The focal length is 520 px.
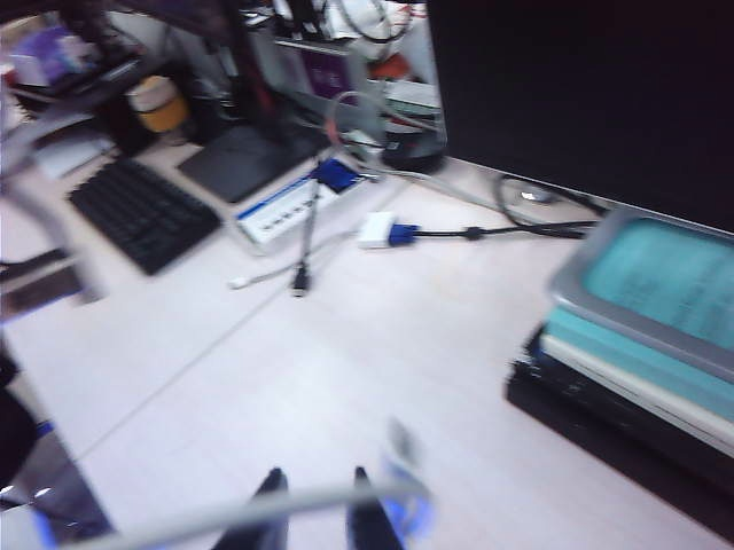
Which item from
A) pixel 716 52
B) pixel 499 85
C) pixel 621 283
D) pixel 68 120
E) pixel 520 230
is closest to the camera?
pixel 716 52

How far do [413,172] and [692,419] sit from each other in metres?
0.51

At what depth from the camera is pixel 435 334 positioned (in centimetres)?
56.4

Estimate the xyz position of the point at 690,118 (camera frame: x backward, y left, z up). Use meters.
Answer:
(-0.305, -0.185, 0.090)

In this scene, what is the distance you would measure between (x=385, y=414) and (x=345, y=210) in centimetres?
34.8

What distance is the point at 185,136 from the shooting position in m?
1.09

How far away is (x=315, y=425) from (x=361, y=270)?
0.21 m

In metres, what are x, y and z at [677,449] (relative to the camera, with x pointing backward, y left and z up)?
(-0.381, -0.221, -0.128)

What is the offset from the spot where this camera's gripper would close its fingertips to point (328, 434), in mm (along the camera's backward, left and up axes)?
(-413, 35, -120)

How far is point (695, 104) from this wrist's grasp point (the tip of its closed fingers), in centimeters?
30.9

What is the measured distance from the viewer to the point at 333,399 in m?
0.54

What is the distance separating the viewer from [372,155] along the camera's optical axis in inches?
32.57

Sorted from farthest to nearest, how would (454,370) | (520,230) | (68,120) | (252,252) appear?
(68,120)
(252,252)
(520,230)
(454,370)

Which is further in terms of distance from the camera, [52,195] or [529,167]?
[52,195]

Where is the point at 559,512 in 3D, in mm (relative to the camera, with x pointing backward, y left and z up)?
(-410, -145, -187)

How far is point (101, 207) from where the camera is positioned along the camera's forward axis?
0.90 m

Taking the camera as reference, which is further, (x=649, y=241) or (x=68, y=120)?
(x=68, y=120)

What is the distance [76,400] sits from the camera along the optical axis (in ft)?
2.05

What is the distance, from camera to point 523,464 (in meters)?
0.44

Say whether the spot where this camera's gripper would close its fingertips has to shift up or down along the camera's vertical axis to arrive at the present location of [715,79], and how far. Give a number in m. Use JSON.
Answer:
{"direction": "up", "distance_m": 0.142}

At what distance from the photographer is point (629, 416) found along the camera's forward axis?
403 millimetres

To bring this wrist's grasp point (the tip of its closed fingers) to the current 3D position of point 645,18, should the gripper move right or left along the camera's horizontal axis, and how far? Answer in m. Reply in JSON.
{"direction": "right", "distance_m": 0.158}

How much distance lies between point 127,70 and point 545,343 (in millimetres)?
1069

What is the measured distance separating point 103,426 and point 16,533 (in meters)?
0.12

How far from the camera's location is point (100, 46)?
1192 millimetres

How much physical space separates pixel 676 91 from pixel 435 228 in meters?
0.40

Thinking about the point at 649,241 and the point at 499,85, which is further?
the point at 649,241
